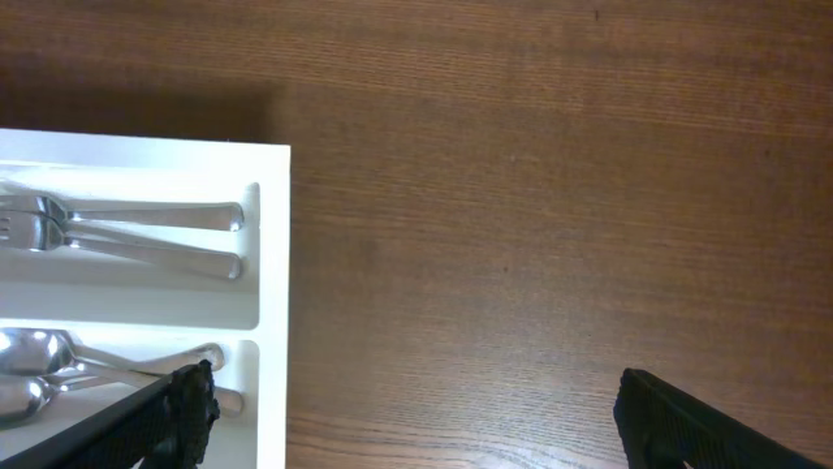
[request] How far away along the pointing direction is the fork at [30, 232] from the gripper fingertips? Tell me briefly.
[reply] Around 19.6 cm forward.
[request] How far do I need to slide sideways to line up with the fork at [30, 232]? Answer in a sentence.
[reply] It's 27.2 cm to the left.
